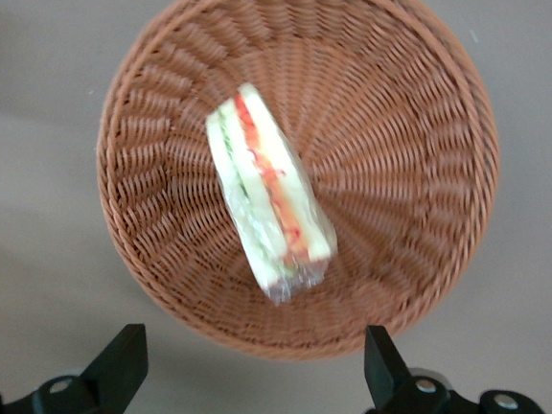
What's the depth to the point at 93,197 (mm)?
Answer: 341 millimetres.
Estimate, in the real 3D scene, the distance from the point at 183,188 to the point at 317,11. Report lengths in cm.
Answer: 17.5 centimetres.
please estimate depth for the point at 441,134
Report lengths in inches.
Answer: 11.1 inches.
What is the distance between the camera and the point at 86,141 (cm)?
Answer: 32.9 centimetres.
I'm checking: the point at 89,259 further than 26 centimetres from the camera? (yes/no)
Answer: Yes.
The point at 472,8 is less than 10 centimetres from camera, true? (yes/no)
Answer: No.
